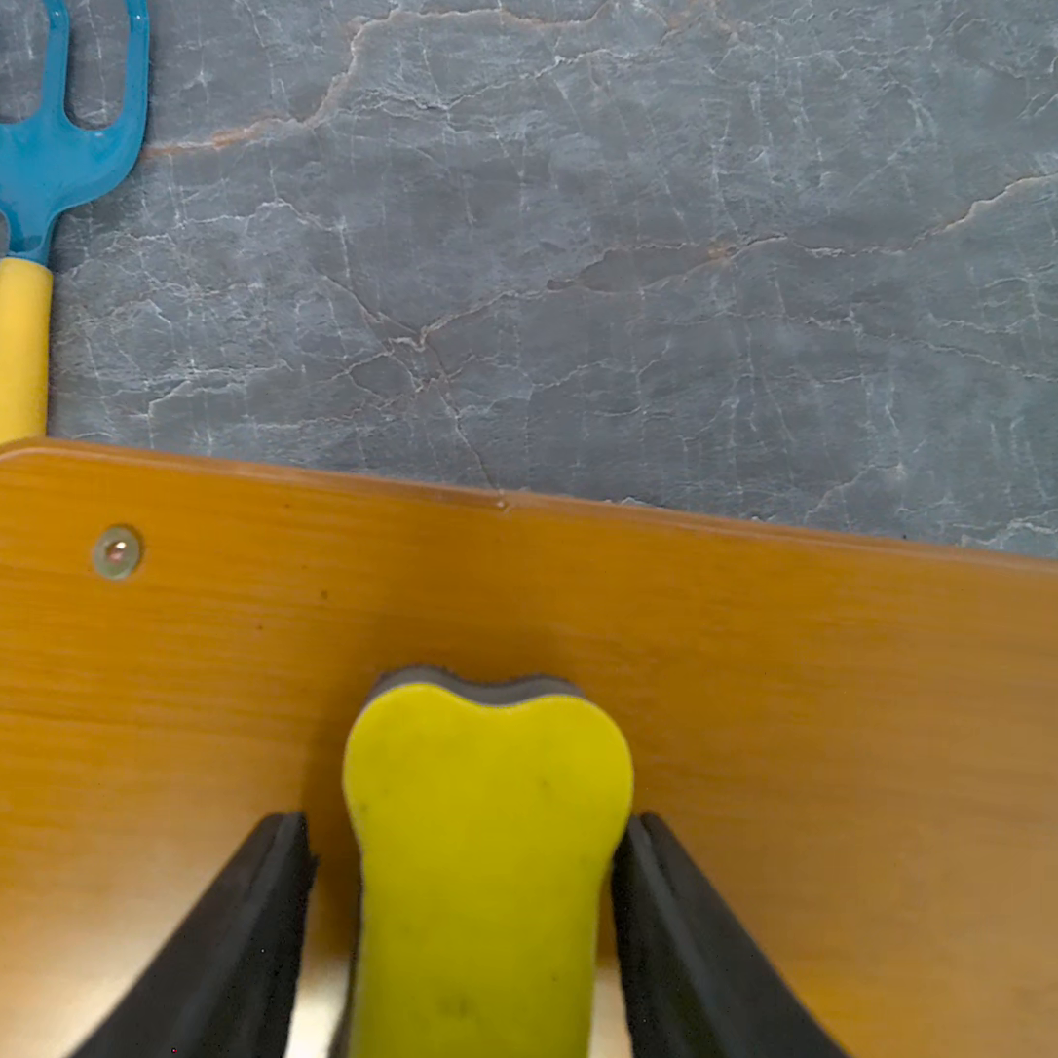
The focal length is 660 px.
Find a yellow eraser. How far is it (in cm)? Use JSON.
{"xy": [485, 795], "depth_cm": 8.1}
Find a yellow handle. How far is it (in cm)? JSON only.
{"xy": [12, 372], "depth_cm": 23.3}
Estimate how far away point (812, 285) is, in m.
0.27
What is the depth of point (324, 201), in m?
0.26
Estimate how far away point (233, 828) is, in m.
0.11
